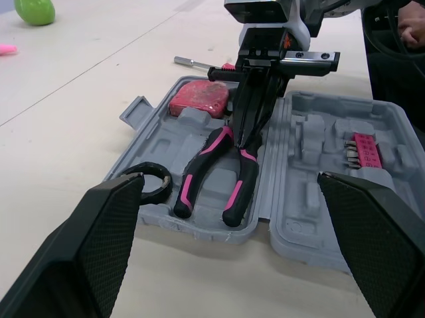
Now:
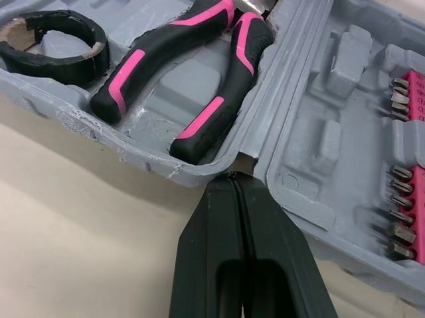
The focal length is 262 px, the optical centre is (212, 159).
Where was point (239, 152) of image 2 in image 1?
[259, 218]
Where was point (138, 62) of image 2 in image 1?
[190, 181]
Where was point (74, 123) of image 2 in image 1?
[168, 224]
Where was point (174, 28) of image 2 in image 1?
[203, 156]
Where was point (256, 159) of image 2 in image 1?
[269, 220]
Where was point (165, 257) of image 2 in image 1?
[235, 287]
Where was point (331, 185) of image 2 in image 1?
[320, 222]
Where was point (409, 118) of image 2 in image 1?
[360, 166]
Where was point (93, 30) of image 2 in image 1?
[161, 169]
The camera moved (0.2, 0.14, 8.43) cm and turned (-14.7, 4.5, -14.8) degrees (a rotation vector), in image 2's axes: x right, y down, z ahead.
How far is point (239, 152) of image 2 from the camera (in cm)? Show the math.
In image 1: (259, 218)
Lens distortion: small
With the camera's turn undone = (259, 218) rotated by (14.7, -4.5, 14.8) degrees = (230, 157)
Shift in x = 230 - 239 = -9 px, too small to triangulate
Estimated depth ≈ 9.7 cm
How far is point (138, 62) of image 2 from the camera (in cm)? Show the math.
In image 1: (190, 181)
Lens distortion: small
With the camera's turn undone = (190, 181) rotated by (14.7, -4.5, 14.8) degrees = (173, 105)
Shift in y = 105 - 62 = 43 px
Pixels from centre = 105 - 159 = -54 px
Depth = (focal length · move down - pixels from centre · move ahead) / shift = (262 · 0.14 - (-54) · 8.43) / 43 = (36.68 - (-455.22)) / 43 = 491.9 / 43 = 11.4 cm
